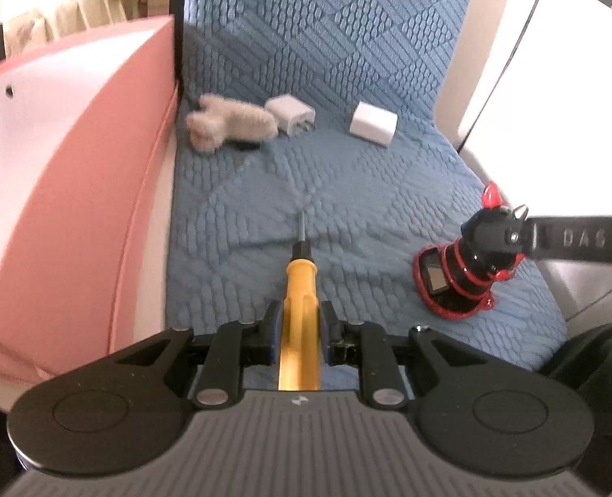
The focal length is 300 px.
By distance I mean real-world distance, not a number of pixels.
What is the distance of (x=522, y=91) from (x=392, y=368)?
0.48 meters

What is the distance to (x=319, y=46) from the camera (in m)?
0.31

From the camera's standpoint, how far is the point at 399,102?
388 millimetres

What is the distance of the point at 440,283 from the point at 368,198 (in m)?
0.11

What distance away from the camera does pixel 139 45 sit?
6.69 inches

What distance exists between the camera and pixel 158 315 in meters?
0.19

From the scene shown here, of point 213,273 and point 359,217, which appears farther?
point 359,217

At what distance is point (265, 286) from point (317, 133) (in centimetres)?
21.1

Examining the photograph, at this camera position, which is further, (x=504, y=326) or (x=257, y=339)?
(x=504, y=326)

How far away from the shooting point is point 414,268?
0.24 meters

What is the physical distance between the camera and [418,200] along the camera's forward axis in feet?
0.98

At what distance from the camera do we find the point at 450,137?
0.50m

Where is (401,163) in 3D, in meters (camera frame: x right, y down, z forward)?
(0.113, -0.100, 0.330)

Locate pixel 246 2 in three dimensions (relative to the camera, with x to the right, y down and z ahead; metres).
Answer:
(-0.066, -0.276, 0.244)

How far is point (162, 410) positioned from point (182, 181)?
0.794ft

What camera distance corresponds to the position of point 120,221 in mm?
169

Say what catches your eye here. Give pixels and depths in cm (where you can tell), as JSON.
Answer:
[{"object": "blue quilted cushion", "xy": [342, 180], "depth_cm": 29.5}, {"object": "yellow screwdriver", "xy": [300, 283], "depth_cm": 15.6}, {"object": "white plug charger", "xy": [290, 114], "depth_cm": 31.2}, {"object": "white fluffy plush", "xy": [226, 124], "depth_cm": 27.6}, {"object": "pink box", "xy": [75, 188]}, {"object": "white charger block", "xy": [374, 124], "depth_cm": 32.9}]

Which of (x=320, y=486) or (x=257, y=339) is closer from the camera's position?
(x=320, y=486)
